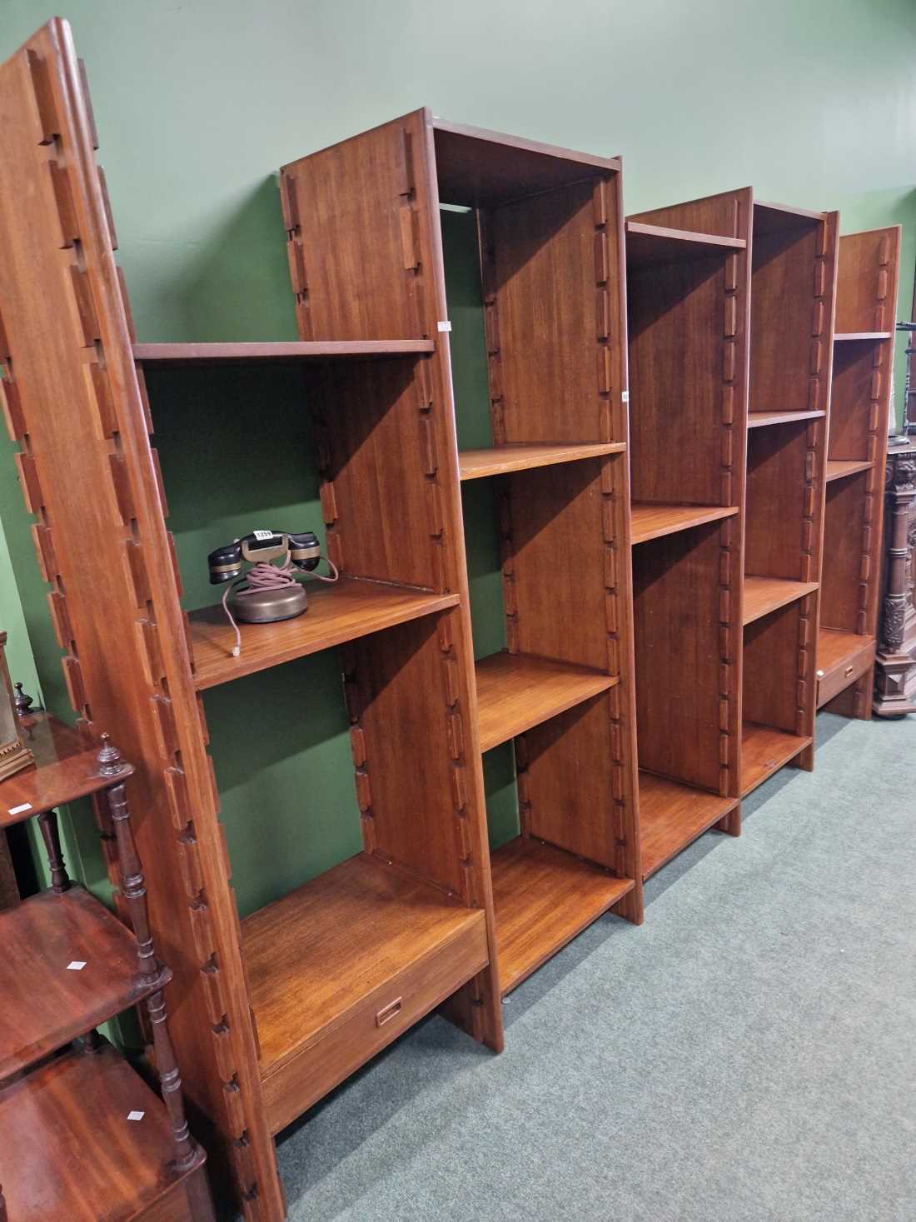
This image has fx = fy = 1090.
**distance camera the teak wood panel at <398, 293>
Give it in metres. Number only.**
2.26

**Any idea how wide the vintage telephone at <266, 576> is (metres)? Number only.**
0.23

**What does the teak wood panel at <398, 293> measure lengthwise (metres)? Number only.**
1.92

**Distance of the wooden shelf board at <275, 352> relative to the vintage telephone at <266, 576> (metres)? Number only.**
0.49

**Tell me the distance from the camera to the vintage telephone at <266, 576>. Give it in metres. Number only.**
2.27

